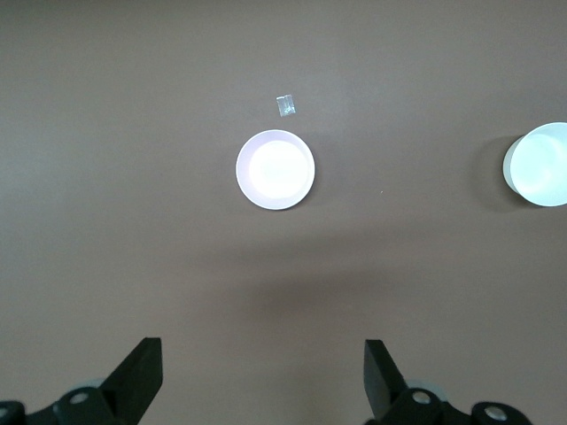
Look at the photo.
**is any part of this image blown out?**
Yes, the insides of the two pale round items look washed out to near white.

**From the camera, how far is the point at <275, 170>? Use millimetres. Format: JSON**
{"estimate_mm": 552}

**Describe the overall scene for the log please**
The camera looks down at a mostly bare grey-brown surface. A round white dish sits near the middle with a small clear or silvery piece just above it, and a pale cup-like container is cut off by the right edge. Two black gripper fingers reach in from the bottom.

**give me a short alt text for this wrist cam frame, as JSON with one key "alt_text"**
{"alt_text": "Downward view of a plain grey-brown surface with a round white dish, a pale cup-like container and a small clear piece, with black gripper fingers at the bottom edge."}

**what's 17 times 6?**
17 times 6 is 102.

